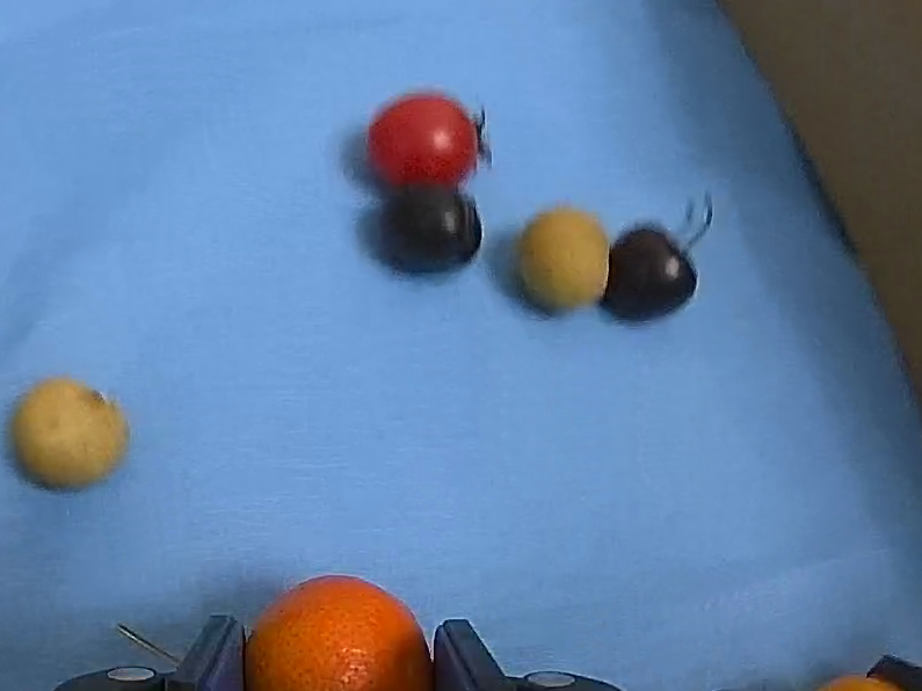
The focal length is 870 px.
[request] How wide does the dark plum located at (428, 228) measure (millimetres)?
[reply] 29
[request] the red tomato located at (422, 137), width
I need it in millimetres.
[reply] 33
[request] Which is nearer to the camera, would you say: the tan round fruit located at (67, 433) or the blue cloth located at (252, 118)?
[reply] tan round fruit
[request] Please tell me whether the deep orange mandarin located at (340, 677) or the dark cherry located at (651, 273) is farther from the camera.
[reply] dark cherry
[request] What width must the gripper clear to close on the tan round fruit located at (67, 433) (millimetres)?
[reply] 29
